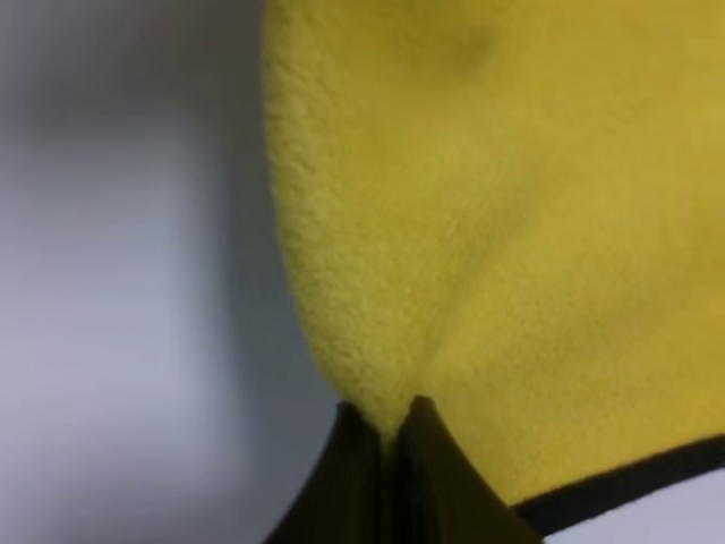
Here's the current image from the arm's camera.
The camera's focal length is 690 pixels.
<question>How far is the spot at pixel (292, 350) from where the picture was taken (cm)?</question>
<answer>19.0</answer>
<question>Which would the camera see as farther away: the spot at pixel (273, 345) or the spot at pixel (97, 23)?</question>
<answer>spot at pixel (273, 345)</answer>
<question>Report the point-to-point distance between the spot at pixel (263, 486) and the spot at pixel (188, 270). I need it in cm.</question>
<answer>6.7</answer>
